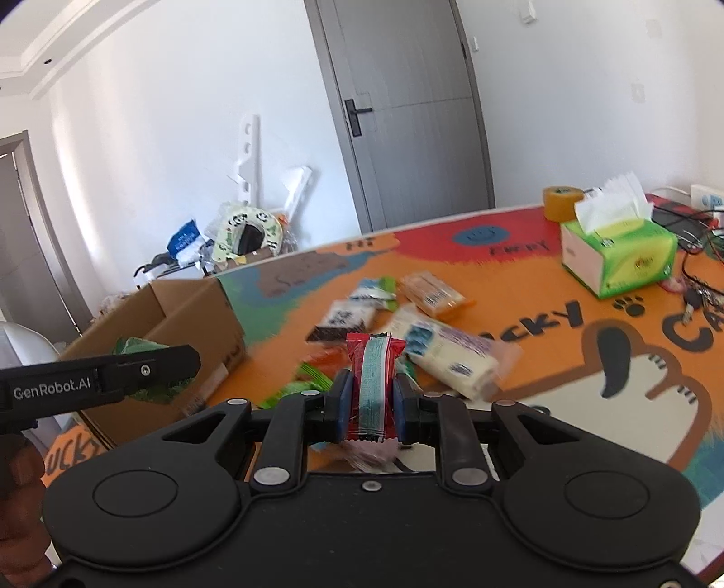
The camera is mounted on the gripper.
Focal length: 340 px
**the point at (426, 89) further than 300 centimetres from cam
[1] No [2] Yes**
1

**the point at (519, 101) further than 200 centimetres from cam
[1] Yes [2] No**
2

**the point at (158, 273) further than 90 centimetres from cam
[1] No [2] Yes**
2

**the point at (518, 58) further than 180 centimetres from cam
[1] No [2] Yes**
1

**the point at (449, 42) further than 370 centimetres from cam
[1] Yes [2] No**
2

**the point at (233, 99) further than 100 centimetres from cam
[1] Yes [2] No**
1

